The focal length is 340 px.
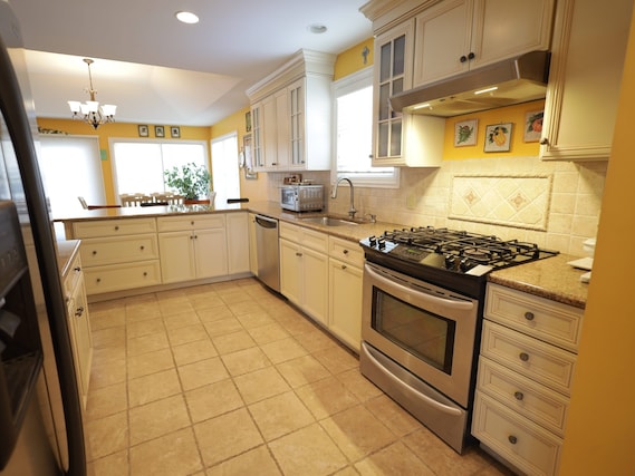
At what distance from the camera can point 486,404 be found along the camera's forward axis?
1.57 meters

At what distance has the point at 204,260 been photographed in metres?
3.89

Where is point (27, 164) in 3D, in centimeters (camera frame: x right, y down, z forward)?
(-44, -11, 50)

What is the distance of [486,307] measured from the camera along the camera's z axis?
1.52 m

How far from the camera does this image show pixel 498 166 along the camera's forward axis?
6.71 ft

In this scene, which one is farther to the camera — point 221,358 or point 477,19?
point 221,358

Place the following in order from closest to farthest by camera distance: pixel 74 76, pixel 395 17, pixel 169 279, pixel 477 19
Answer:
pixel 477 19 → pixel 395 17 → pixel 169 279 → pixel 74 76

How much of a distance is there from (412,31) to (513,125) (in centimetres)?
82

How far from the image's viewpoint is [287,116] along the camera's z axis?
3.70 metres

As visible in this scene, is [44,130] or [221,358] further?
[44,130]

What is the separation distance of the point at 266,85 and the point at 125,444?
3757 millimetres

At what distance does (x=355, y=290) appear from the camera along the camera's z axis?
2383 millimetres

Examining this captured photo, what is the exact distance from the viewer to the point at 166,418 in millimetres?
1866

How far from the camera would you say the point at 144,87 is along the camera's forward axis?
6071 millimetres

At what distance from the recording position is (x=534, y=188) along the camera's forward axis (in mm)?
1885

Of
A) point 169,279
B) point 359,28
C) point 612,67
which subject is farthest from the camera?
point 169,279

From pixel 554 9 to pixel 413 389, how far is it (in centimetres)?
185

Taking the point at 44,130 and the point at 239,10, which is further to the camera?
the point at 44,130

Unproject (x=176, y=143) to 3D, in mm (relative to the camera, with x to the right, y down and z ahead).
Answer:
(-3274, -2203, 7851)

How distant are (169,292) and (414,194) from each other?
9.21 feet

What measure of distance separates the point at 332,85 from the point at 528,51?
6.96 feet

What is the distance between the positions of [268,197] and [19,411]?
4.90 meters

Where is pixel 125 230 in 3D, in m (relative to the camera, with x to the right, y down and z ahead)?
(-1.95, -0.08, 3.40)
